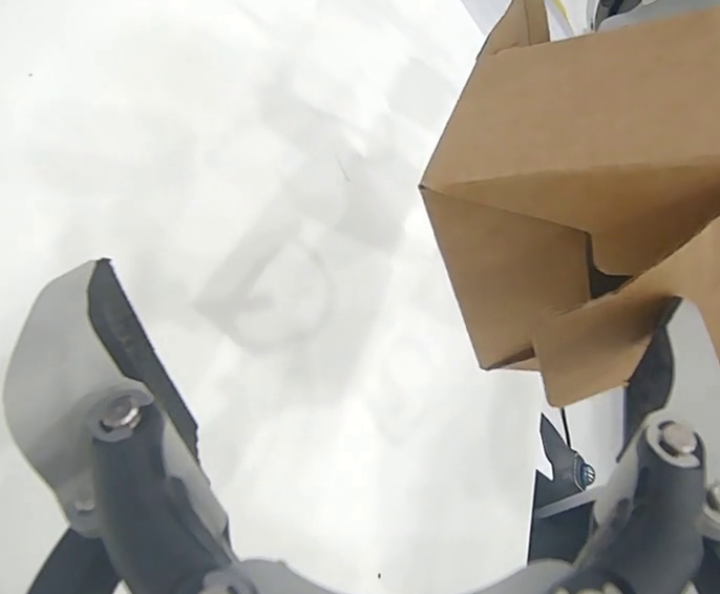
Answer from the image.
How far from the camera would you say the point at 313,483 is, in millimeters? ~290 mm
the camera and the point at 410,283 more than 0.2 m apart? yes
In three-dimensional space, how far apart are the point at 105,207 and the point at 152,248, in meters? ~0.028 m
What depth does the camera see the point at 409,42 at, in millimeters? ~467 mm
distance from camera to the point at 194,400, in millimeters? ~254 mm
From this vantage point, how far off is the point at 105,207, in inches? ~9.7 in
